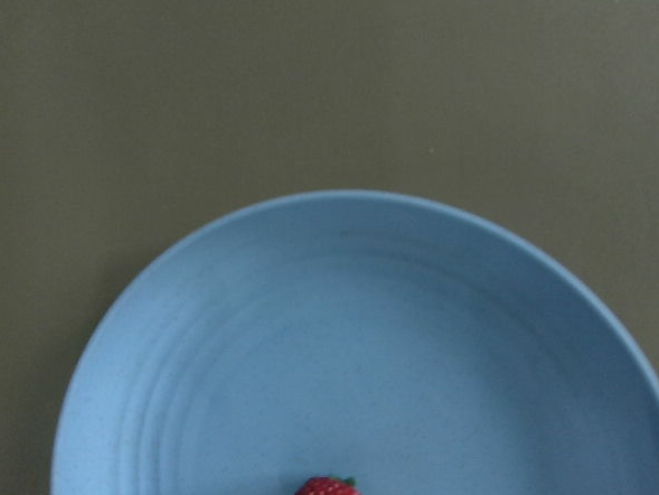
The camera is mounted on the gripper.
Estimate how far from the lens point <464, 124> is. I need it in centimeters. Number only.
20
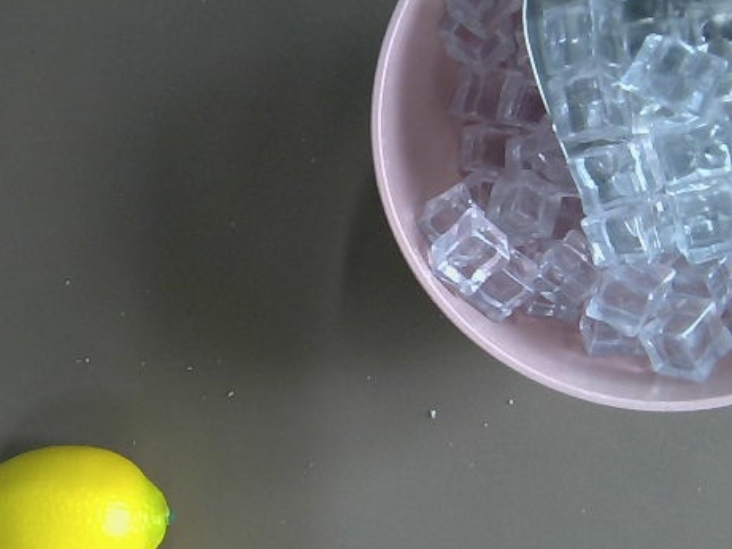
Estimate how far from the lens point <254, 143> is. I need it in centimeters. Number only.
36
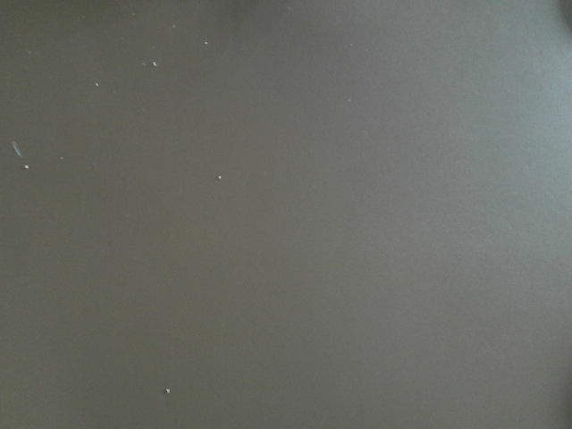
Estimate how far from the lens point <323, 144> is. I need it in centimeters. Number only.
29
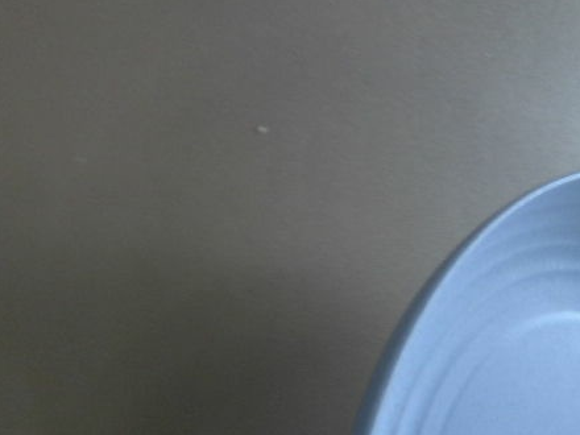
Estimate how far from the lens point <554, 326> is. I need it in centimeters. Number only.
20
